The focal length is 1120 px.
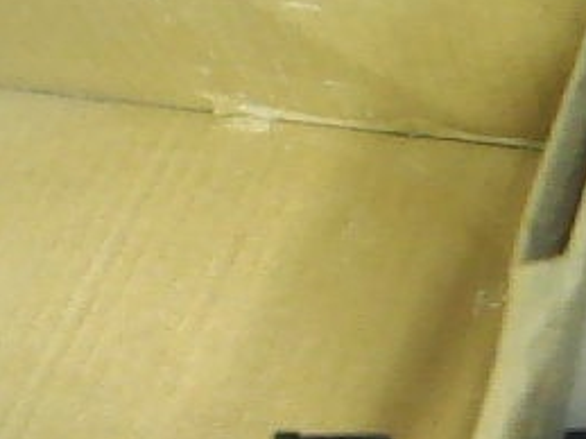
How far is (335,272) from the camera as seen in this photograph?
0.351 metres

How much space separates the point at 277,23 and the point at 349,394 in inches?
4.50

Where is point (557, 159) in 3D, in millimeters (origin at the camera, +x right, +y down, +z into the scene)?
(27, -6, 113)

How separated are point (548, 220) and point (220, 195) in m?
0.278

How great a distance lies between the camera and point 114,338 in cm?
36.5

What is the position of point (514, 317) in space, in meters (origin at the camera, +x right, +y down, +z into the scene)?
(0.021, 0.009, 0.105)

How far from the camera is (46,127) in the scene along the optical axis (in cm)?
42.7

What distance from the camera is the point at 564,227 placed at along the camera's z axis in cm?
10.8

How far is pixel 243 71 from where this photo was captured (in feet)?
1.230

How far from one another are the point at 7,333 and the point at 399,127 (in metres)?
0.142

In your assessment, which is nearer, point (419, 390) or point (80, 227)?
point (419, 390)

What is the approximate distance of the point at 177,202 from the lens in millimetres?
387

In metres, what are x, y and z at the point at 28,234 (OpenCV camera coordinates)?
(-0.088, 0.005, 0.400)

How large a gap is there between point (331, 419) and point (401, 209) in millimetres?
73

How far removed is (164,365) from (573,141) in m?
0.254

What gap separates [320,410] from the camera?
32.6 cm

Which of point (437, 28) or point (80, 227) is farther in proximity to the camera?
point (80, 227)

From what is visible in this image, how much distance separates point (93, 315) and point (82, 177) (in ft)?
0.192

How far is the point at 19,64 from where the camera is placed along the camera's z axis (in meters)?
0.427

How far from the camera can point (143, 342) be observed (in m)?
0.360
